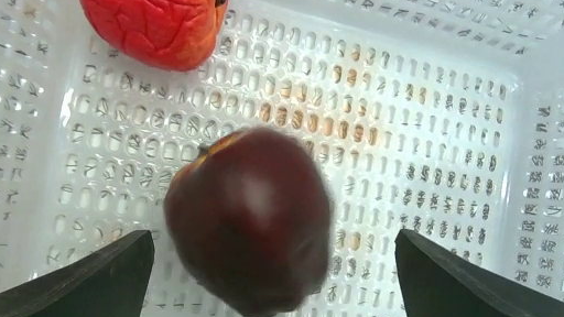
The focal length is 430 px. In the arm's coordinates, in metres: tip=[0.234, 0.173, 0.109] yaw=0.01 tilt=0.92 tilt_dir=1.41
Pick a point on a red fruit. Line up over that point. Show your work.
Red fruit: pixel (246, 208)
Going straight down, the gripper lands at: (264, 236)
Offset right in the image ≈ -0.007 m
Offset up in the image ≈ 0.011 m
Image right, in the arm's axes = (cos(yaw), sin(yaw)) = (cos(0.01), sin(0.01)) = (1.000, 0.010)
Image up, in the arm's axes = (-sin(yaw), cos(yaw)) = (-0.010, 1.000)
Move = offset right · image right + offset up · image up = -0.007 · (1.000, 0.010) + 0.011 · (-0.010, 1.000) = (-0.007, 0.011) m
Target = tip + move = (0.234, 0.173) + (-0.007, 0.011) = (0.227, 0.184) m
Distance to move = √((-0.007)² + 0.011²) = 0.013 m
Lined up before the move (within 0.02 m)? 0.013 < 0.02, so yes
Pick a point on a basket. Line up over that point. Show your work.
Basket: pixel (438, 56)
Going straight down, the gripper lands at: (264, 236)
Offset right in the image ≈ 0.124 m
Offset up in the image ≈ 0.104 m
Image right, in the arm's axes = (cos(yaw), sin(yaw)) = (cos(0.01), sin(0.01)) = (1.000, 0.010)
Image up, in the arm's axes = (-sin(yaw), cos(yaw)) = (-0.010, 1.000)
Move = offset right · image right + offset up · image up = 0.124 · (1.000, 0.010) + 0.104 · (-0.010, 1.000) = (0.123, 0.105) m
Target = tip + move = (0.234, 0.173) + (0.123, 0.105) = (0.357, 0.278) m
Distance to move = √(0.123² + 0.105²) = 0.162 m
Lined up before the move (within 0.02 m)? 0.162 ≥ 0.02, so no
